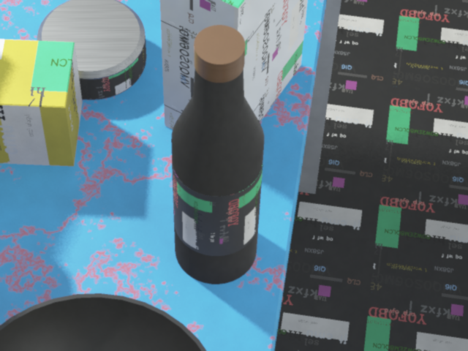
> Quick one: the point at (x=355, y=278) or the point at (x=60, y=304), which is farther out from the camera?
point at (x=355, y=278)
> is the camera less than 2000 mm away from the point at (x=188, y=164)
Yes
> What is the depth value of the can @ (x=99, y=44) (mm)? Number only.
1001
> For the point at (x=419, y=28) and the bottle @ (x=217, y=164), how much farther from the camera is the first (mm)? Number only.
1474
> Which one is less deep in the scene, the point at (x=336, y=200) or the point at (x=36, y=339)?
point at (x=36, y=339)
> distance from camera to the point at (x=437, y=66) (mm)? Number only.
2230
